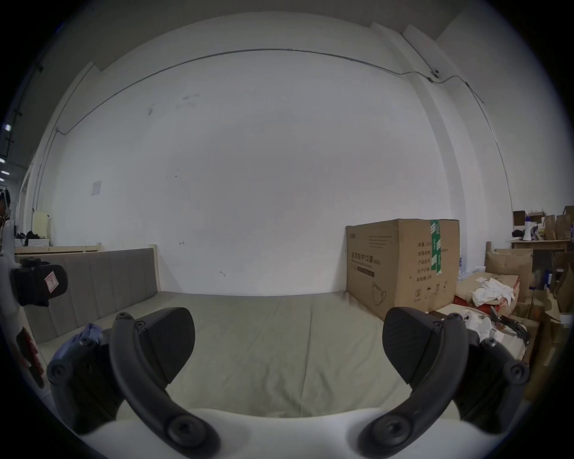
[request] Along the viewing direction, how far away is the spot at pixel x=233, y=117, in feet?
[reply] Roughly 4.0 feet.
[request] How far away does the spot at pixel x=421, y=203 sit from the point where this was shot, in feet?
[reply] Roughly 4.2 feet.
[request] Please report the distance between the lens and the spot at pixel x=170, y=222. Report lengths in feet.
[reply] Roughly 3.8 feet.
[request] What's the depth of the spot at pixel x=144, y=238 in this frame, in feet?
[reply] Roughly 3.7 feet.
[request] Tell me the distance between the camera and the spot at pixel x=206, y=165. Report lengths in feet.
[reply] Roughly 3.9 feet.
